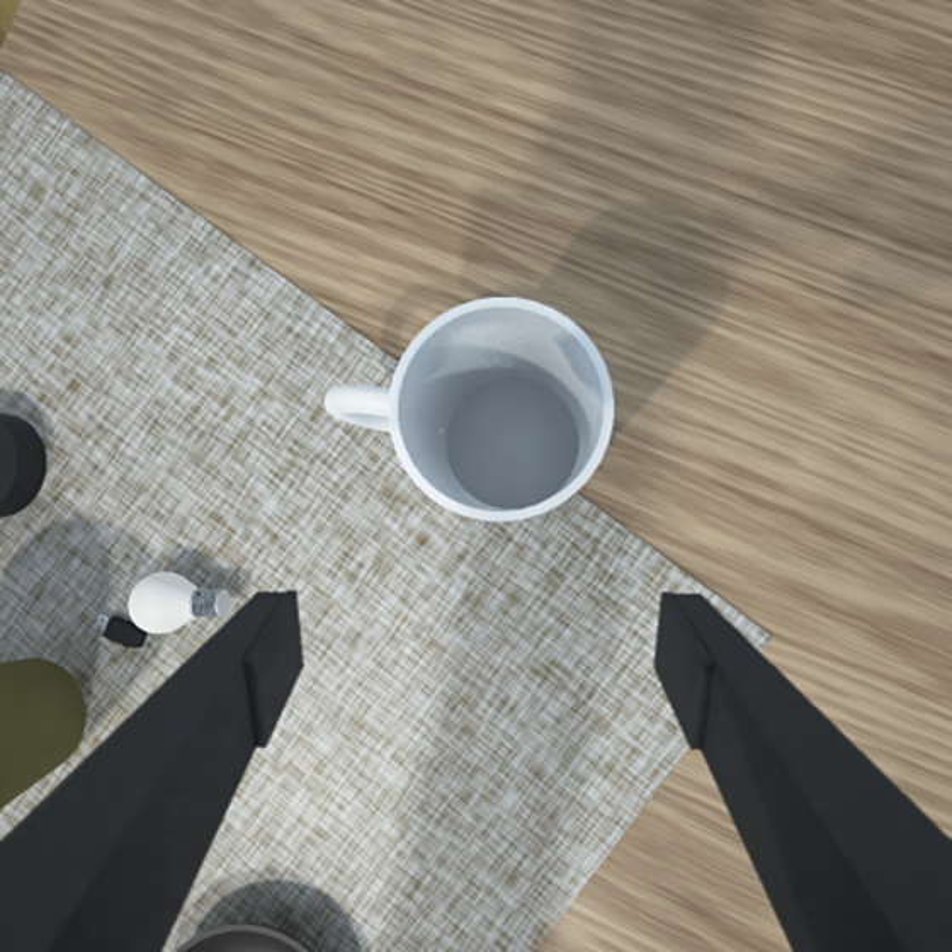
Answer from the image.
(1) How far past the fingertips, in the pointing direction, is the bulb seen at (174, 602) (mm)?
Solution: 157 mm from the fingertips.
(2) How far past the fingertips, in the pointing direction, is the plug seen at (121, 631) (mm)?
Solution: 172 mm from the fingertips.
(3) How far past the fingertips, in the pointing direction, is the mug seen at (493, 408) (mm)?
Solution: 197 mm from the fingertips.
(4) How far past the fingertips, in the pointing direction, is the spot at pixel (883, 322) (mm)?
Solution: 201 mm from the fingertips.
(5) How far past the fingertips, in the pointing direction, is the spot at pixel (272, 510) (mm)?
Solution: 193 mm from the fingertips.
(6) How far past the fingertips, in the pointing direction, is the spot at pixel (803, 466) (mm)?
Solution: 180 mm from the fingertips.
